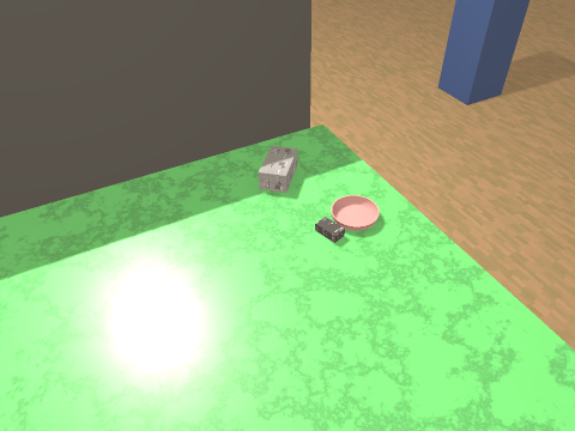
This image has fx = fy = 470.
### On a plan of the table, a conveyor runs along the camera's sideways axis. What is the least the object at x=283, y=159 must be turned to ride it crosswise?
around 15 deg

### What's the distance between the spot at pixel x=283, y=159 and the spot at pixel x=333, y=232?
around 10.3 inches

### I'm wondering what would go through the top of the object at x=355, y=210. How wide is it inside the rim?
around 4.1 inches

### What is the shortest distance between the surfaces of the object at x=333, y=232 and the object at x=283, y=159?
around 5.6 inches

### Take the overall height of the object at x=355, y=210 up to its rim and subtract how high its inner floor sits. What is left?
around 0.7 inches

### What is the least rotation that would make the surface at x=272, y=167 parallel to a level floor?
around 1 deg

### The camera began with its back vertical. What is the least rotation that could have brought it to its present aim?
around 42 deg

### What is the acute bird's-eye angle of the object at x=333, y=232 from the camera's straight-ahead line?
around 44 deg

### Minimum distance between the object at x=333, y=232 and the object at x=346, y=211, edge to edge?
around 0.3 inches

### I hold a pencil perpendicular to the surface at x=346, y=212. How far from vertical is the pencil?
around 1 deg

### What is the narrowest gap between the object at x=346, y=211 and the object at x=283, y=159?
around 5.0 inches

